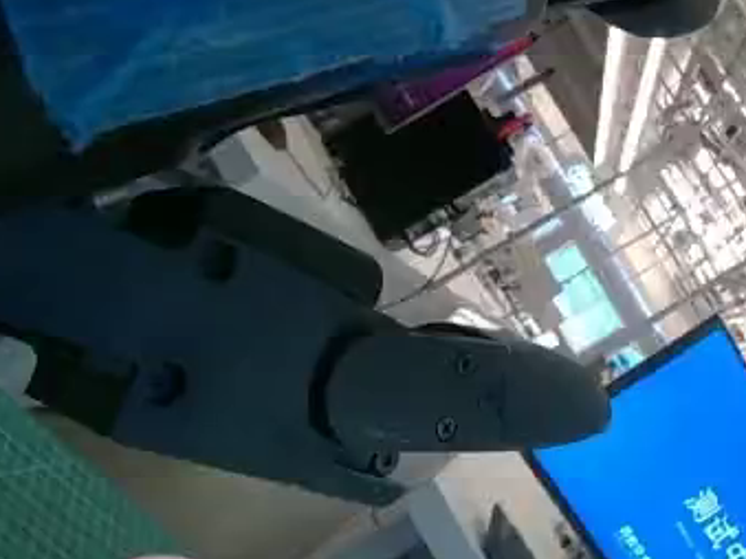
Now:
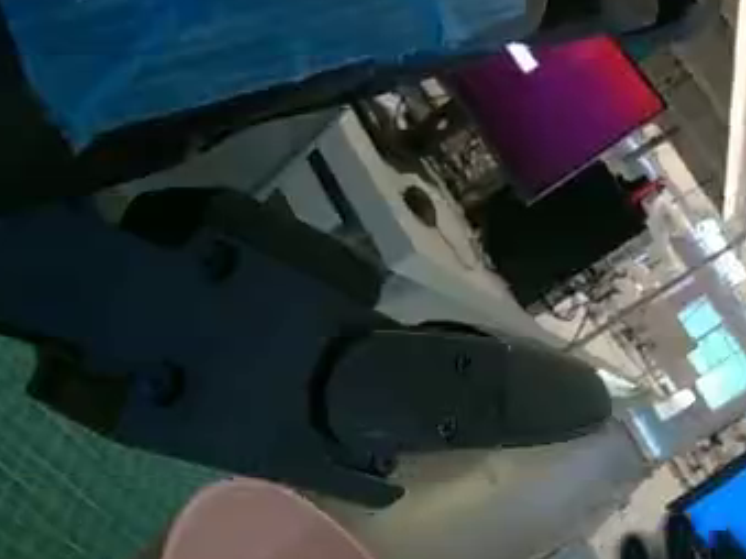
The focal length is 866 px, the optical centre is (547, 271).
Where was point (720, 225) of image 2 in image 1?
[590, 170]
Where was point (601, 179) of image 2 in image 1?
[468, 113]
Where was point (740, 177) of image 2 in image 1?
[612, 122]
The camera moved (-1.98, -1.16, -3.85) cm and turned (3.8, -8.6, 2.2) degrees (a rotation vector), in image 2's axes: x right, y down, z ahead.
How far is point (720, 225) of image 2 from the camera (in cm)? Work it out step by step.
Same point in image 1: (590, 170)
Lens distortion: small
Without the rotation = (590, 170) rotated by (-3.8, 8.6, -2.2) degrees = (719, 222)
Disparity in y = 222 - 225 = -3 px, too small to triangulate
Depth ≈ 571.2 cm
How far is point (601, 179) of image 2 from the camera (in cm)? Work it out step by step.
Same point in image 1: (468, 113)
Lens distortion: small
Without the rotation = (468, 113) rotated by (-3.8, 8.6, -2.2) degrees = (594, 173)
Disparity in x = 594 - 601 = -7 px, too small to triangulate
Depth ≈ 188.8 cm
